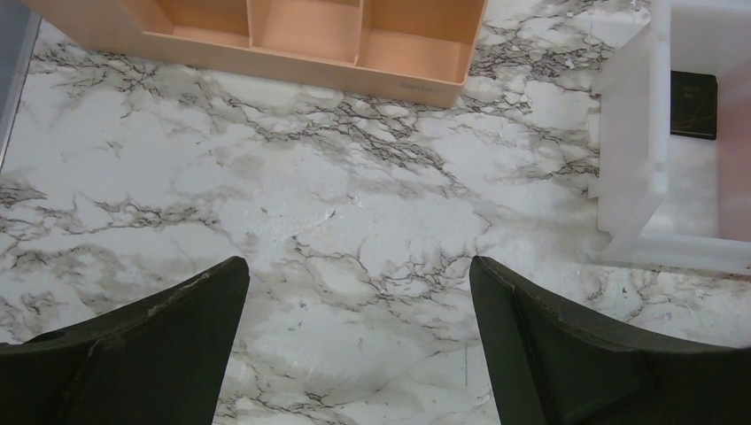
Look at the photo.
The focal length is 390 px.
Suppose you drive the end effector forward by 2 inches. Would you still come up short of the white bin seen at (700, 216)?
Yes.
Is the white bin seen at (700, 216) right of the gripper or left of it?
Right.
